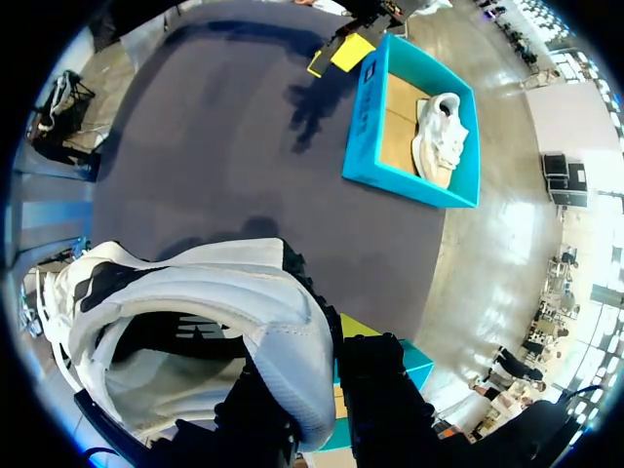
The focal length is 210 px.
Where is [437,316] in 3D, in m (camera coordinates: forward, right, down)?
(1.682, 1.079, 0.742)

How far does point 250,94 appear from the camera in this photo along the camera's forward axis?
1.135 ft

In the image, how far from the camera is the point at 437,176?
423mm

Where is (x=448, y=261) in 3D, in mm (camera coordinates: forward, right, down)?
(1617, 1104, 199)

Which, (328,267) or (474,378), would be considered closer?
(328,267)

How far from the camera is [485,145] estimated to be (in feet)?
5.45

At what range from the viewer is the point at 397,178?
342 millimetres

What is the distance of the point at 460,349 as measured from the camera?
1970 mm

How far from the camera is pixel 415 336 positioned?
1.836ft

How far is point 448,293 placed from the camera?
168.9 centimetres

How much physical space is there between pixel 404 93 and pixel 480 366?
13.834 feet

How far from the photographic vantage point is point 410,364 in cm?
41.1

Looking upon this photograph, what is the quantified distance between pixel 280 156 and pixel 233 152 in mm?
98

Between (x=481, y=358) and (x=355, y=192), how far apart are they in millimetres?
3854

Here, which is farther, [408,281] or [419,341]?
[419,341]

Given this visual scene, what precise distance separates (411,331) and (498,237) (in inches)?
92.37

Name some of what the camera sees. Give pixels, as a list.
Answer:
- collar [293, 341]

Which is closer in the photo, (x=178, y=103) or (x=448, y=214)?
(x=178, y=103)
